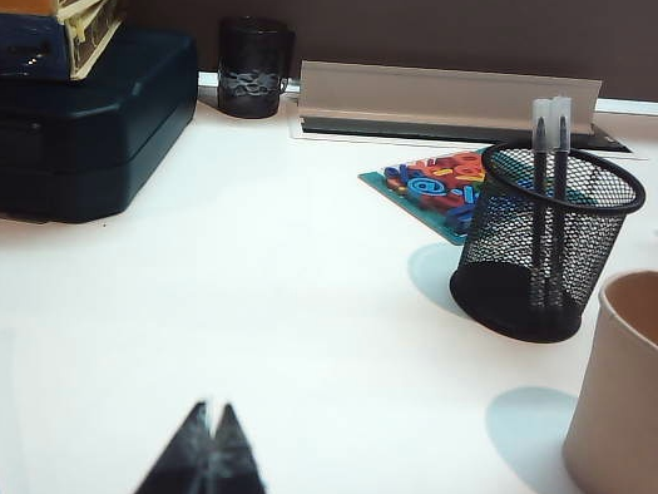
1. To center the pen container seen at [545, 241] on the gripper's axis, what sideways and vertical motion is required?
17 centimeters right and 10 centimeters down
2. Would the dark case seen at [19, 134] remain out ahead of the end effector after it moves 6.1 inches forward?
yes
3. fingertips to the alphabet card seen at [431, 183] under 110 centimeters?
yes
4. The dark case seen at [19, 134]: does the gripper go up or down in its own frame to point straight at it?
down
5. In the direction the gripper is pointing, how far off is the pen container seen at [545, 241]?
21 centimeters
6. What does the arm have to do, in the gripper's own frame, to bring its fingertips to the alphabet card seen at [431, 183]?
15 centimeters right, 16 centimeters down and 39 centimeters forward
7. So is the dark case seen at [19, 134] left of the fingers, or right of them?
left
